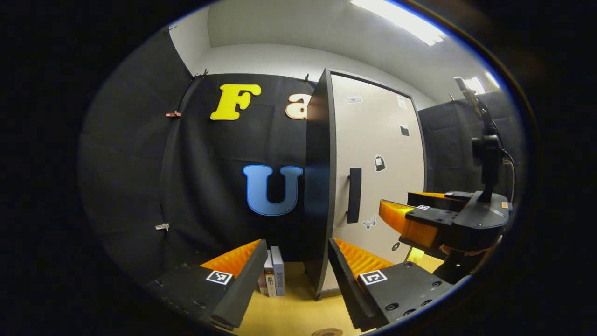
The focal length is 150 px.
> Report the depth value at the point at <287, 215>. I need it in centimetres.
78.5 cm
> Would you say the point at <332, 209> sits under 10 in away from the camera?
no
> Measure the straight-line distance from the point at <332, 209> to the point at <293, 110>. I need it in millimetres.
781 mm
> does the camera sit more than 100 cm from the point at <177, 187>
no
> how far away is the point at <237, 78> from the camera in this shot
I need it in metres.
0.824 m
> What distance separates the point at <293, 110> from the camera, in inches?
35.2 in
